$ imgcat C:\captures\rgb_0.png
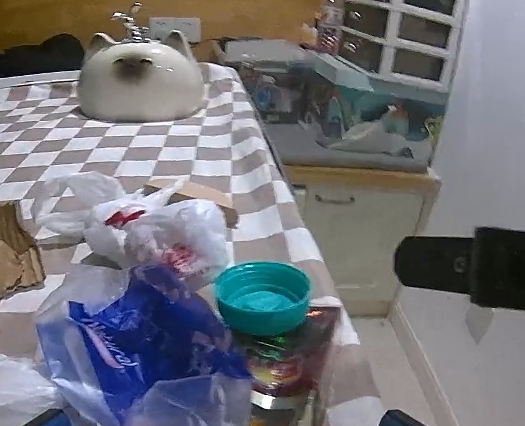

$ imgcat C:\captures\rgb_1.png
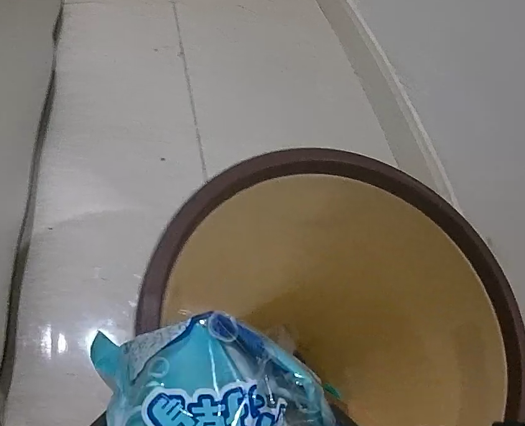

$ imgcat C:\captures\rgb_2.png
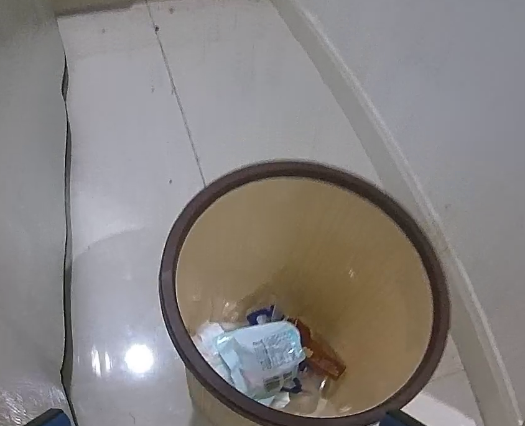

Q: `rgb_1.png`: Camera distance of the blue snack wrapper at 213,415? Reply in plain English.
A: 0.10 m.
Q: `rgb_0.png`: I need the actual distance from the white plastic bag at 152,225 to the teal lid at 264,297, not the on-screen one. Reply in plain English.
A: approx 0.07 m
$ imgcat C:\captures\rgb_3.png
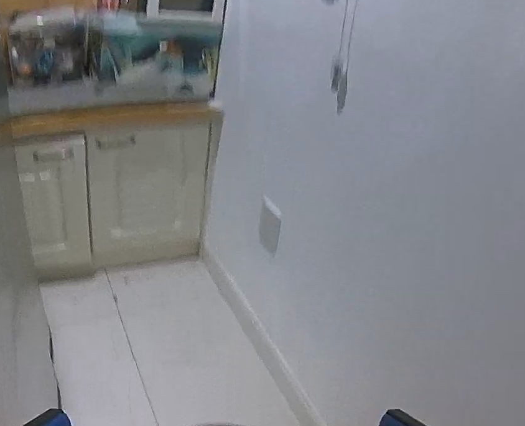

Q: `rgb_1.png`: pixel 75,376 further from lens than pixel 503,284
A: Yes
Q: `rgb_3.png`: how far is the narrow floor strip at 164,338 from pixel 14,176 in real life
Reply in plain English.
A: Estimated: 0.55 m.
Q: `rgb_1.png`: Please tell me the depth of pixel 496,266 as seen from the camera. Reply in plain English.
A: Roughly 0.29 m.
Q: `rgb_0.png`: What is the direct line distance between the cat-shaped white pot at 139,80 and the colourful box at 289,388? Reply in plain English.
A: Around 0.48 m, point to point.
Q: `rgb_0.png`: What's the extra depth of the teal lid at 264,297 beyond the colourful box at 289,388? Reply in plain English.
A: 0.05 m, approximately.
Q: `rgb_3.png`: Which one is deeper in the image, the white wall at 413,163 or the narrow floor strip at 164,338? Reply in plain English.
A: I think the narrow floor strip.
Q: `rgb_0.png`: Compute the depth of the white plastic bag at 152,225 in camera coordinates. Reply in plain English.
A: 0.24 m from the camera.
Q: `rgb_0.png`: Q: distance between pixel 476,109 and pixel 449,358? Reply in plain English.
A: Estimated: 0.63 m.
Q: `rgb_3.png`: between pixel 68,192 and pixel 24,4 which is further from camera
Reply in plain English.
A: The farther one is pixel 24,4.
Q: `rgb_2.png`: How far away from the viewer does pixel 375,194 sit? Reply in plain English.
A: 0.43 m from the camera.
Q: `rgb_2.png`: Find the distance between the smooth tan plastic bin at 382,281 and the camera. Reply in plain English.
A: 0.46 m from the camera.
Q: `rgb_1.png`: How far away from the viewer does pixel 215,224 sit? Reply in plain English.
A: Roughly 0.28 m.
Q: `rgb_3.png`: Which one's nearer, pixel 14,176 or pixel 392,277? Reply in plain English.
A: That's pixel 392,277.
